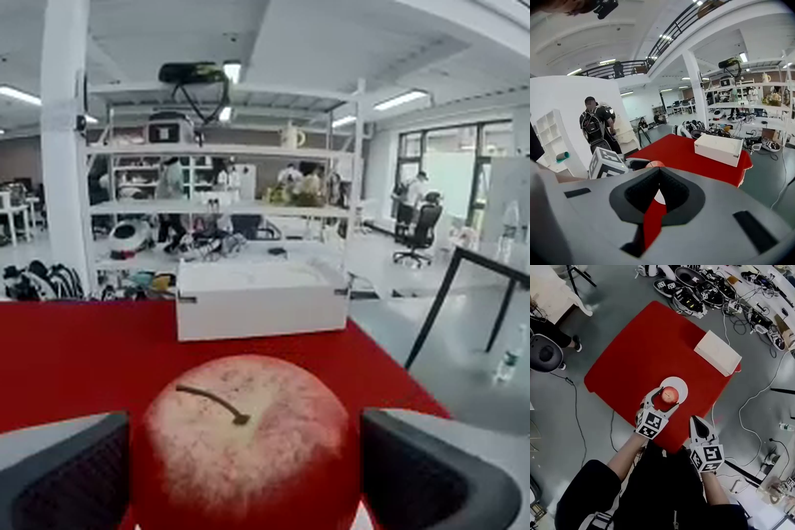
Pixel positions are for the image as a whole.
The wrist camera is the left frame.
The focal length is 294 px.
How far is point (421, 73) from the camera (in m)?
3.349
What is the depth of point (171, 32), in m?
2.741
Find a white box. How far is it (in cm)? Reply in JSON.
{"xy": [261, 296], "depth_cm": 39.6}
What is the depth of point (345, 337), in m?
0.420
